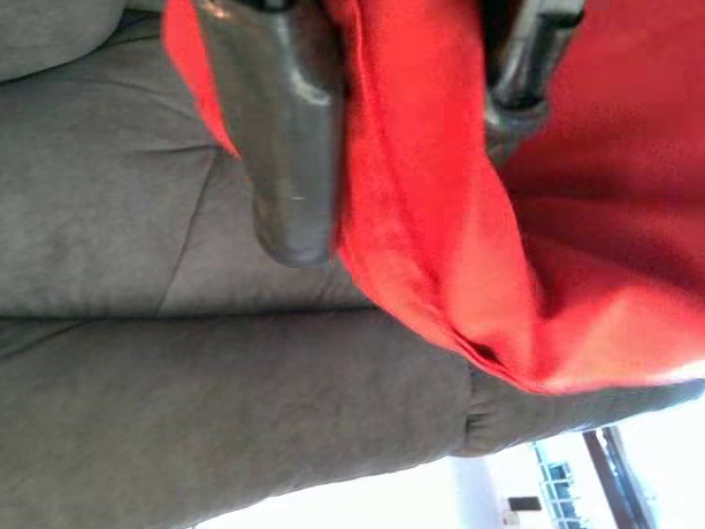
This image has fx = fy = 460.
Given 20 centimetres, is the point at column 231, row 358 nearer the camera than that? No
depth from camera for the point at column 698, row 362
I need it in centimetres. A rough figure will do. 7 centimetres
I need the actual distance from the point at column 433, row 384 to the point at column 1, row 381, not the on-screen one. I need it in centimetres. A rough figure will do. 48 centimetres
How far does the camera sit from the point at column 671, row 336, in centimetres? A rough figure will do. 7 centimetres
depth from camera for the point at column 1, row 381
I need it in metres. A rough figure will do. 0.39 metres
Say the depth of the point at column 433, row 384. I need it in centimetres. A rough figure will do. 62 centimetres
